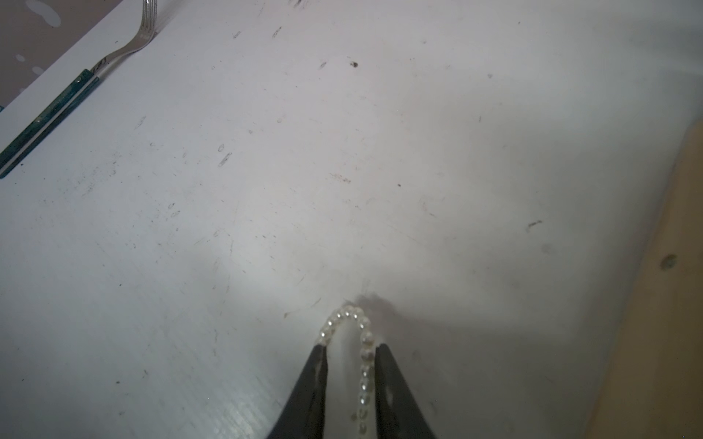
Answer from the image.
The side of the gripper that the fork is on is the left.
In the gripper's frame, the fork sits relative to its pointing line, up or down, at eight centimetres up.
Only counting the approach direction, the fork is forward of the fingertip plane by eighteen centimetres.
